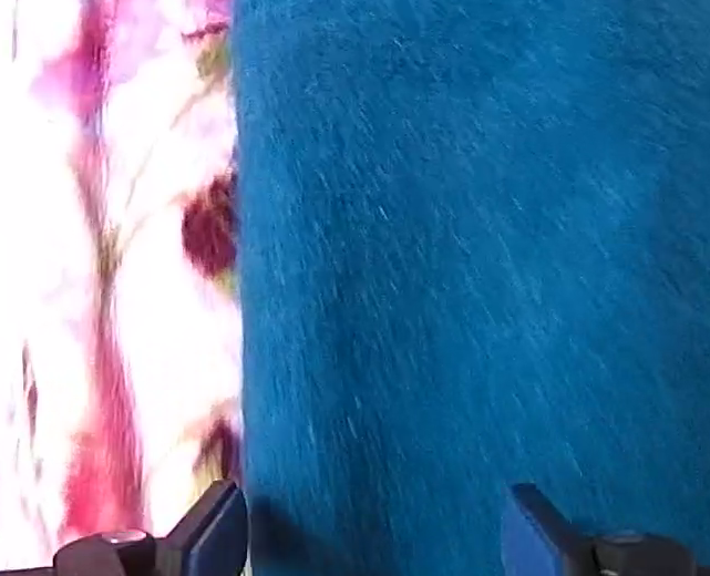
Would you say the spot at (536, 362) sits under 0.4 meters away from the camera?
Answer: Yes
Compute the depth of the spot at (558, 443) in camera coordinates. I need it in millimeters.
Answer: ~198 millimeters
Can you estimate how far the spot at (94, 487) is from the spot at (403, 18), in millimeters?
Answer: ~156 millimeters
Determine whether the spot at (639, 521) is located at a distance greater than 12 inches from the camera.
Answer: No
